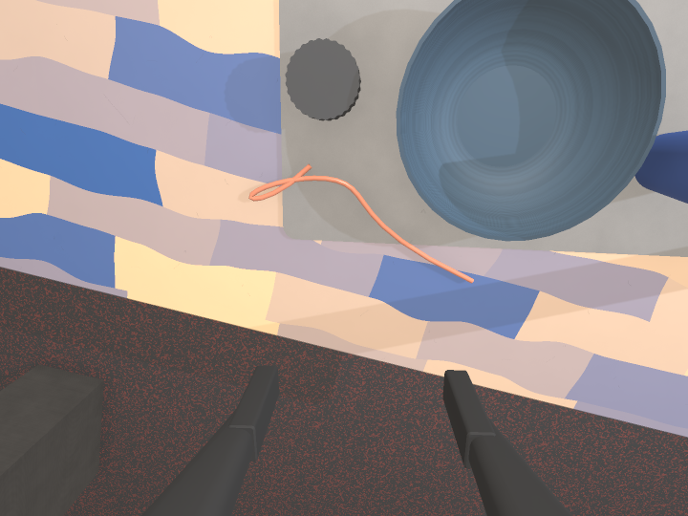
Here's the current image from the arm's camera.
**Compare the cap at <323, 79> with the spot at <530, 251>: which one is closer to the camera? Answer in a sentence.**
The cap at <323, 79> is closer to the camera.

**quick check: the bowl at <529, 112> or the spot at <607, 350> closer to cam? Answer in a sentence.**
That would be the bowl at <529, 112>.

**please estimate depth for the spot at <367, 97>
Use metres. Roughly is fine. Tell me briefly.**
Estimated at 0.33 m.

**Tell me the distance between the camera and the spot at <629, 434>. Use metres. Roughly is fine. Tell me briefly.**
Roughly 1.12 m from the viewpoint.

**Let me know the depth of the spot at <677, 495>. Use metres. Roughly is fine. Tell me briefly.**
About 1.17 m from the camera.

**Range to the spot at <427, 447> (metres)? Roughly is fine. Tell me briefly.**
Around 1.18 m.

